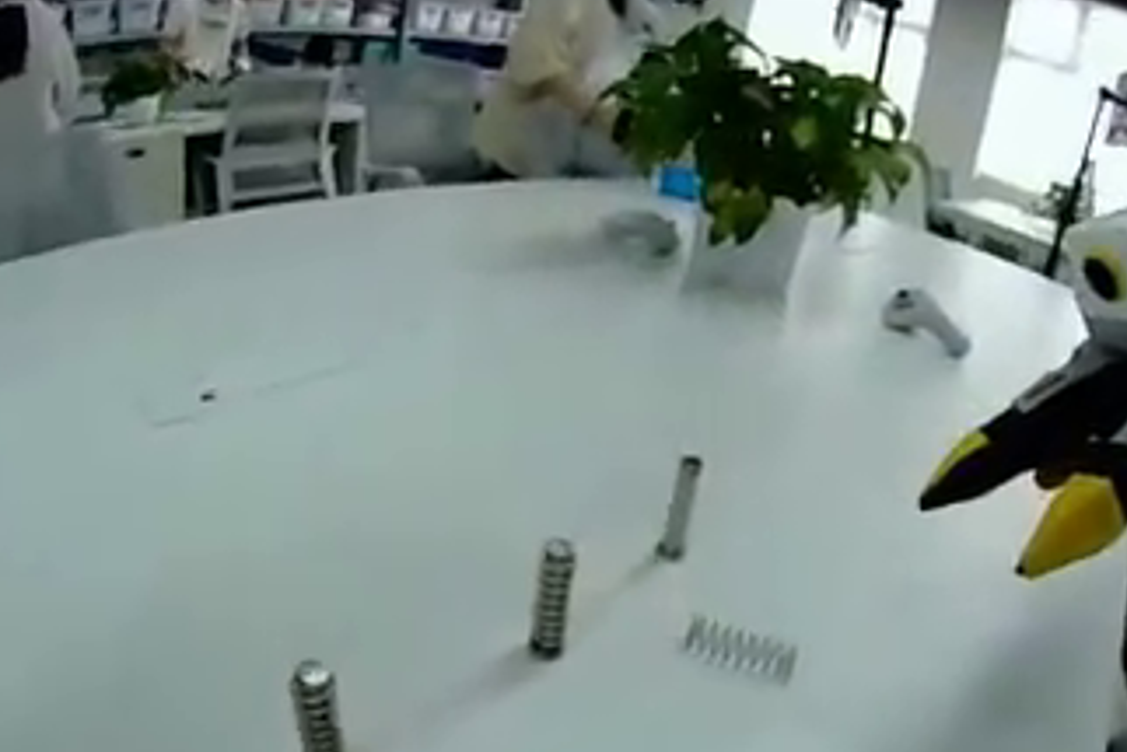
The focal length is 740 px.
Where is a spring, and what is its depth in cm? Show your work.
Pixel: (733, 648)
Edge pixels: (688, 633), (791, 667)
Apparent size = √((791 - 688)² + (667 - 633)²) = 108 px
Actual size ≈ 5.2 cm
Depth = focal length · actual size / apparent size = 740 · 5.2 / 108 = 35.6 cm
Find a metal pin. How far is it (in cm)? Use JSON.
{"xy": [694, 466], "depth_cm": 37.2}
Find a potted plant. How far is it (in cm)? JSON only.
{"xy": [785, 141], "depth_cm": 76.2}
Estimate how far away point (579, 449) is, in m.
0.485
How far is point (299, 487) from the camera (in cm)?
39.6
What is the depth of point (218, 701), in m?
0.259
